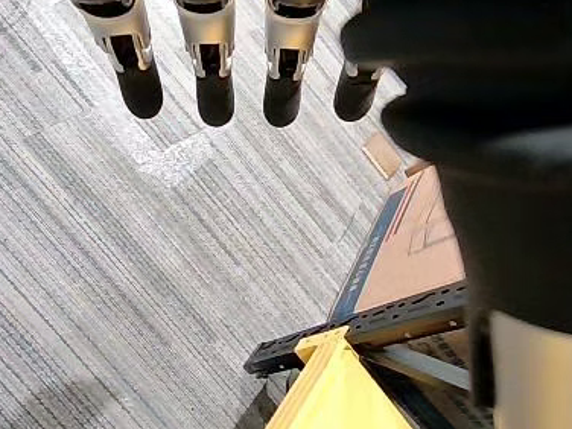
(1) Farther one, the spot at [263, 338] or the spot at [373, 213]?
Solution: As for the spot at [263, 338] and the spot at [373, 213], the farther away is the spot at [373, 213].
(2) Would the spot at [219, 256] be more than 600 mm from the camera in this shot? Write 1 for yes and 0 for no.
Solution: 1
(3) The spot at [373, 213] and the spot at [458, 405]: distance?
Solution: The direct distance between the spot at [373, 213] and the spot at [458, 405] works out to 579 mm.
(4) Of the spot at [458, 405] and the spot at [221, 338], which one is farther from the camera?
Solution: Of the pair the spot at [221, 338] and the spot at [458, 405], the one farther out is the spot at [221, 338].
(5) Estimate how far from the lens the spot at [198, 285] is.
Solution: In this image, the depth of the spot at [198, 285] is roughly 711 mm.
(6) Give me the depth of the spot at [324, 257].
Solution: Relative to the camera, the spot at [324, 257] sits at a depth of 914 mm.
